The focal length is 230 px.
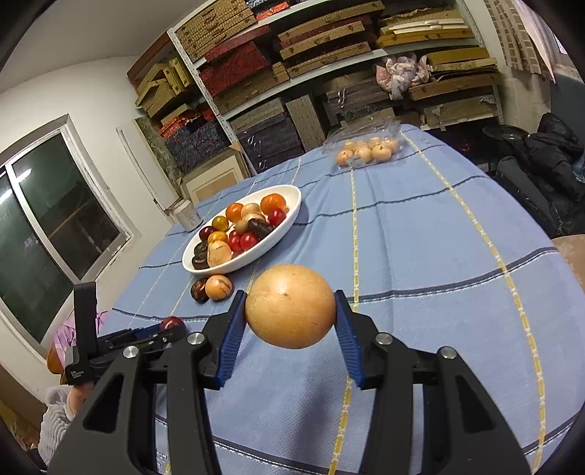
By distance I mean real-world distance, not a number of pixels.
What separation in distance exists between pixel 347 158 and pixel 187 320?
452 millimetres

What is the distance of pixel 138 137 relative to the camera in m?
1.353

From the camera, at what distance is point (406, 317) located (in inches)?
6.69

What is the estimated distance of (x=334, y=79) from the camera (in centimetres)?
109.4

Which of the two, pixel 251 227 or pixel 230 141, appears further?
pixel 230 141

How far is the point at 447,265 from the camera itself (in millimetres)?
182

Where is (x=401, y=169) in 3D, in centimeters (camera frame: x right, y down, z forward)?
(20.9, -13.2, 36.6)

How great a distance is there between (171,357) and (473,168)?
16.71 inches

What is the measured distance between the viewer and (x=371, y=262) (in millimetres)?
241

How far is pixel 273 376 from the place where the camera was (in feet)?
0.599

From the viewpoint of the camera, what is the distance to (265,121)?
133.0cm

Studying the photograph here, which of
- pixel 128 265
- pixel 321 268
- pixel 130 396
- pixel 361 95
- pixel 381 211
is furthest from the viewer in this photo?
pixel 128 265

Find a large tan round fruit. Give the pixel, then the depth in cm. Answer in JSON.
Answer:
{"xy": [290, 306], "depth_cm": 9.6}

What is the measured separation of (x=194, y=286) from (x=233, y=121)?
139.3 cm

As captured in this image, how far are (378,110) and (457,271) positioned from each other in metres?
1.303

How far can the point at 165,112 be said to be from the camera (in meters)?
1.477

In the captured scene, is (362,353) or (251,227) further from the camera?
(251,227)

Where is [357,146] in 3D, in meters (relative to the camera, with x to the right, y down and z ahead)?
(0.156, -0.214, 0.463)
